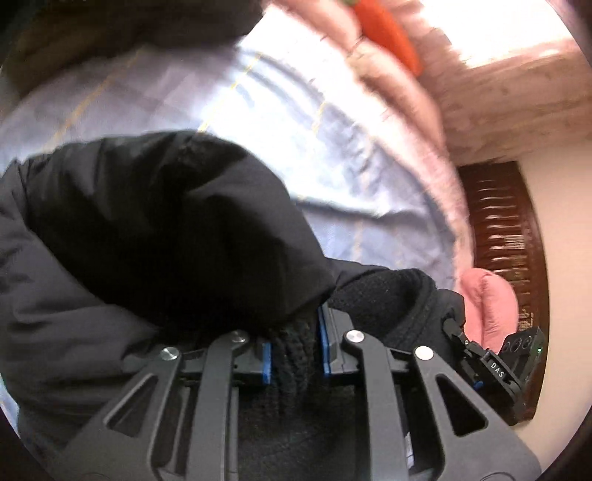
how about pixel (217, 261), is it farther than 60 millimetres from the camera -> Yes.
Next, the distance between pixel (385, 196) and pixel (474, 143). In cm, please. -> 146 centimetres.
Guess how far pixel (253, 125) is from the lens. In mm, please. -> 299 millimetres.
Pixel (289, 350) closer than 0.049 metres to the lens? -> No.
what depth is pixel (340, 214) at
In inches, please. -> 15 inches.
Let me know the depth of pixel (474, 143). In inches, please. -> 47 inches.
